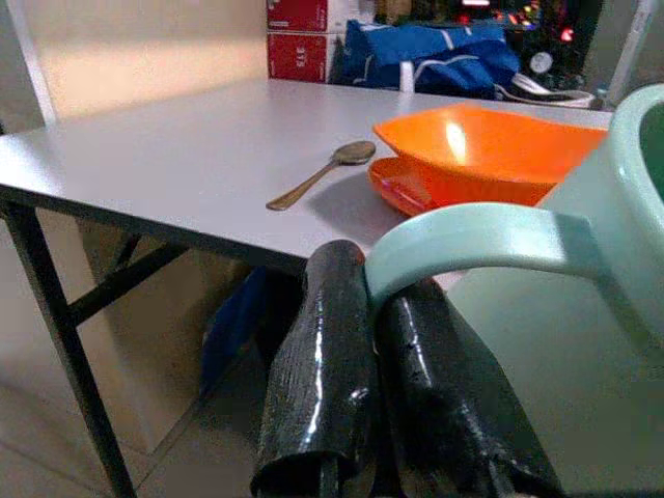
What's the camera's distance to the table leg located at (62,343)?
Around 57 centimeters.
The spot at (460,39) or the spot at (606,234): which one is farther away from the camera?
The spot at (460,39).
camera distance: the spot at (270,30) less than the spot at (450,148)? Write 1 for yes and 0 for no.
0
Can you estimate how far the spot at (450,148) is from the table leg located at (62,343)?
Around 56 centimeters.
How far away from the viewer does the spot at (372,286) sit?
Around 7 centimeters.
Where along the depth axis is the spot at (350,334), counting from the camera?
Around 6 centimeters.
3.3 centimeters: is the spot at (608,350) farther than that from the camera? Write 1 for yes and 0 for no.
1
